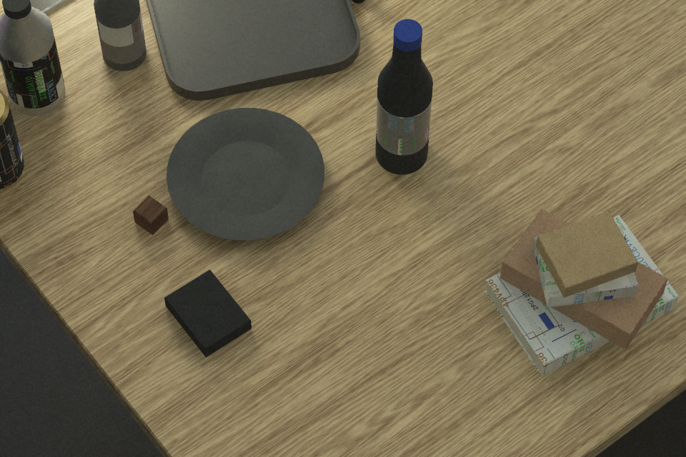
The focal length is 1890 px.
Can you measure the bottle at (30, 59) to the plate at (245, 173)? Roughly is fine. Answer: approximately 0.3 meters
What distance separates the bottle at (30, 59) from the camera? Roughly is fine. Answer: approximately 2.1 meters
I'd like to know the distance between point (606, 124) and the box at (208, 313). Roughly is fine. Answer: approximately 0.5 meters
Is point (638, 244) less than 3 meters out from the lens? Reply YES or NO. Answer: YES
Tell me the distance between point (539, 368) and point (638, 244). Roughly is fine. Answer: approximately 0.2 meters
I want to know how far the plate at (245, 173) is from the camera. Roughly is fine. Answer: approximately 2.1 meters
